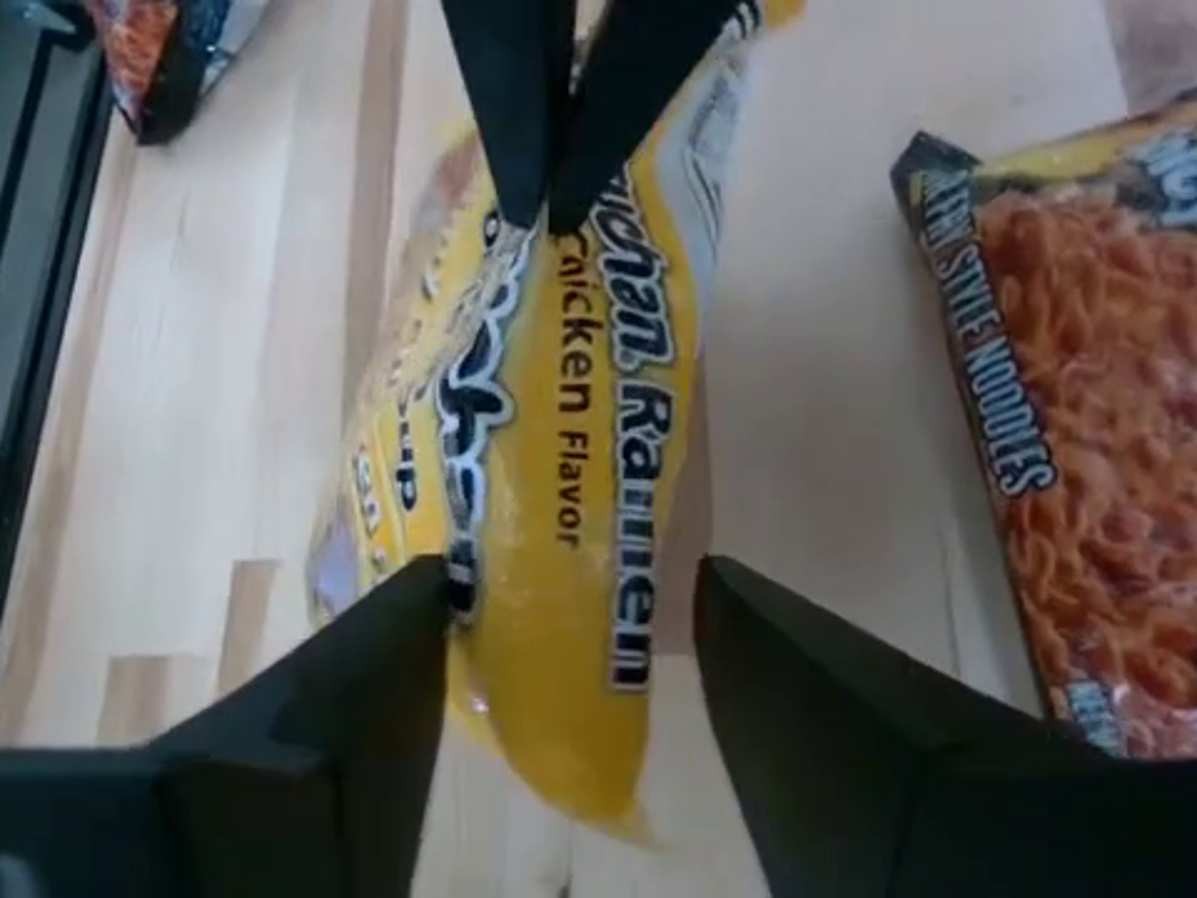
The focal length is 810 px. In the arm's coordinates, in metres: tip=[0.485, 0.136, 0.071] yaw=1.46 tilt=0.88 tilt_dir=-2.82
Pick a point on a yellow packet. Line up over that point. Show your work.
Yellow packet: at (519, 432)
Spot straight below the gripper: (576, 593)
Gap right in the image: about -0.001 m
Gap up in the image: about 0.017 m
Image right, in the arm's axes = (cos(yaw), sin(yaw)) = (cos(1.46), sin(1.46)) = (0.111, 0.994)
Image up, in the arm's axes = (-sin(yaw), cos(yaw)) = (-0.994, 0.111)
Move = gap right * image right + gap up * image up = -0.001 * (0.111, 0.994) + 0.017 * (-0.994, 0.111) = (-0.017, 0.001) m
New position = tip + move = (0.485, 0.136) + (-0.017, 0.001) = (0.468, 0.137) m
Distance to move = sqrt((-0.017)^2 + 0.001^2) = 0.017 m
Already lined up (within 0.02 m)? 0.017 < 0.02, so yes
